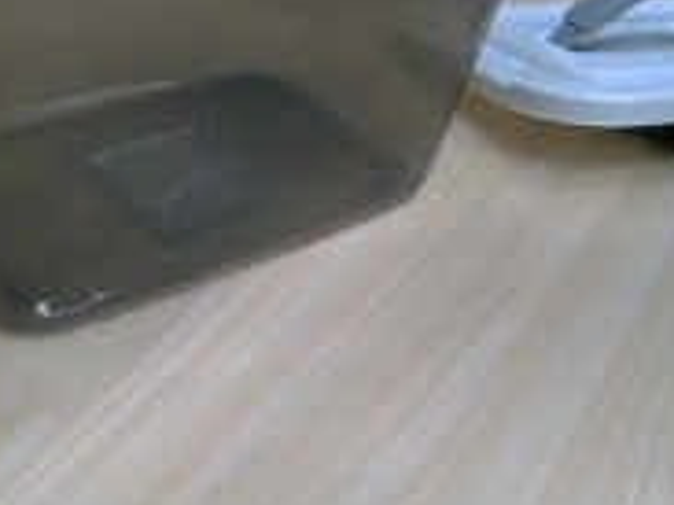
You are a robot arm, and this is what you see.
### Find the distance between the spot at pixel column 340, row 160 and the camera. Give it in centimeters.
approximately 28.5 cm

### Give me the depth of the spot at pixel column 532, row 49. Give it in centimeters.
approximately 40.7 cm

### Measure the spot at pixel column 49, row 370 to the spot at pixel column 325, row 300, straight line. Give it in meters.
approximately 0.097 m

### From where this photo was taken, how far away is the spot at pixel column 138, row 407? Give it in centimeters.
approximately 22.9 cm

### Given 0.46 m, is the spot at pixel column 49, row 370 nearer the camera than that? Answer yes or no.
yes

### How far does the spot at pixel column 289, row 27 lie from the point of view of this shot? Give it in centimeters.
approximately 23.0 cm

